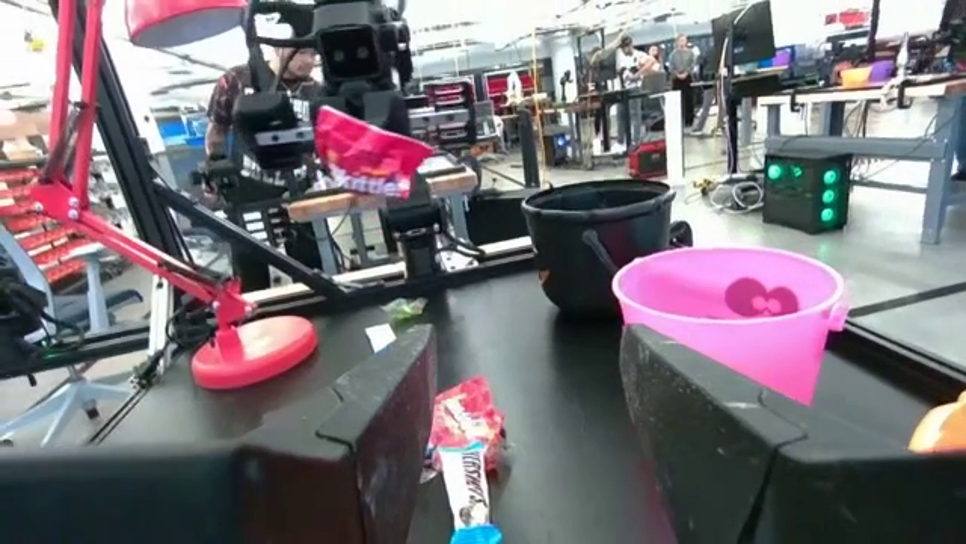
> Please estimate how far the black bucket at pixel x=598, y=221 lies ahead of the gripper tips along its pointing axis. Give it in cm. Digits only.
39.2
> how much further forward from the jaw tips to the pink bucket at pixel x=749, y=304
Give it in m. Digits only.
0.268
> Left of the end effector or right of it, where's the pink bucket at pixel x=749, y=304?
right
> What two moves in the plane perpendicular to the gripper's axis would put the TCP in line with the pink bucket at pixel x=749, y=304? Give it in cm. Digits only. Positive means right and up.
[20.7, -11.1]
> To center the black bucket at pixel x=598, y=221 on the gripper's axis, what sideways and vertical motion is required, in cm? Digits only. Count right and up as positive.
[10.8, -7.5]
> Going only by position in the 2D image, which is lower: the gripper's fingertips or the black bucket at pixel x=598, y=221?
the gripper's fingertips
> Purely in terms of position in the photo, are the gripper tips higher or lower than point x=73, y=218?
lower
